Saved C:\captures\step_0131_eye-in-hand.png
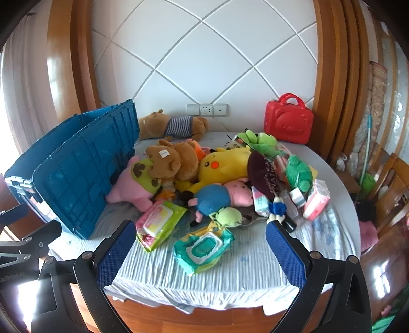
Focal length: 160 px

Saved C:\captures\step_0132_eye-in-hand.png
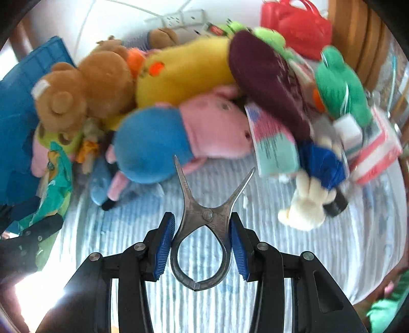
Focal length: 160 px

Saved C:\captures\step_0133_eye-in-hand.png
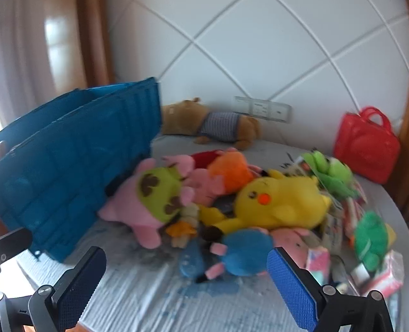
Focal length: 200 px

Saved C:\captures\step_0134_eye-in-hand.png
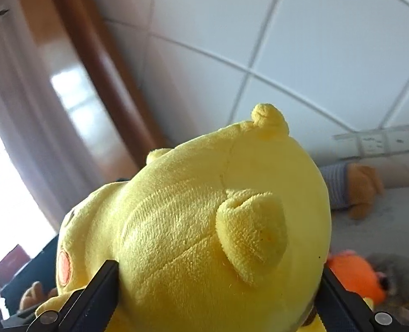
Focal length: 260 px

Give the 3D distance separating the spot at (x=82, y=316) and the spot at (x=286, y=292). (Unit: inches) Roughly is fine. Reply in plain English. My estimate is 3 inches.
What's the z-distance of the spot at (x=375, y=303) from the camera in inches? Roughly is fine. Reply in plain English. About 13 inches.
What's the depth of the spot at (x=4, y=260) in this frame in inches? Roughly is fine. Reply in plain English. I'd estimate 49 inches.
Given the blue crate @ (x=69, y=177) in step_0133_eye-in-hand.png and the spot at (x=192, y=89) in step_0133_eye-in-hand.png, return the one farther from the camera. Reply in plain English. It's the spot at (x=192, y=89) in step_0133_eye-in-hand.png.
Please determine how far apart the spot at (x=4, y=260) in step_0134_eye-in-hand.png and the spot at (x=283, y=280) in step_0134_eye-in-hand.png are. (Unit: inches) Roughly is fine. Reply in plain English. roughly 75 inches
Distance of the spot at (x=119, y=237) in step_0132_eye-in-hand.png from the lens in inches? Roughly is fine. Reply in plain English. That's 7 inches.
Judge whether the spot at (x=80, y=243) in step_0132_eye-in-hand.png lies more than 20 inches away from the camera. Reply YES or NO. NO.
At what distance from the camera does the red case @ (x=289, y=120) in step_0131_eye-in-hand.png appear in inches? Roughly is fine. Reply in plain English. Its depth is about 30 inches.
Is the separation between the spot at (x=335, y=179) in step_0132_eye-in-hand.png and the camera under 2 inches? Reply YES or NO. NO.
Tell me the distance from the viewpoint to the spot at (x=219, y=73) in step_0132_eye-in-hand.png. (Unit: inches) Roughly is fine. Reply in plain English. It's roughly 7 inches from the lens.
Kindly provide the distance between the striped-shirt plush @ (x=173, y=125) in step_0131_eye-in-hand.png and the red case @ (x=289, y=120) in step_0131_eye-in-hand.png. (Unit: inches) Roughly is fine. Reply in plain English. Looks like 26 inches.
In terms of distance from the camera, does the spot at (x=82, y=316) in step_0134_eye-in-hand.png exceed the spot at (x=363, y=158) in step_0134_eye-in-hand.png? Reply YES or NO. NO.
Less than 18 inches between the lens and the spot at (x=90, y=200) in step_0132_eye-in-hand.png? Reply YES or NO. YES.
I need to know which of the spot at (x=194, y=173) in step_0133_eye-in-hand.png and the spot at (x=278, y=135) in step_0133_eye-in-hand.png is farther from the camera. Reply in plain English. Probably the spot at (x=278, y=135) in step_0133_eye-in-hand.png.
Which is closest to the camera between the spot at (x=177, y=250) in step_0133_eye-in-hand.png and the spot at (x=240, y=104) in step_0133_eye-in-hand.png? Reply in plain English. The spot at (x=177, y=250) in step_0133_eye-in-hand.png is nearer the lens.
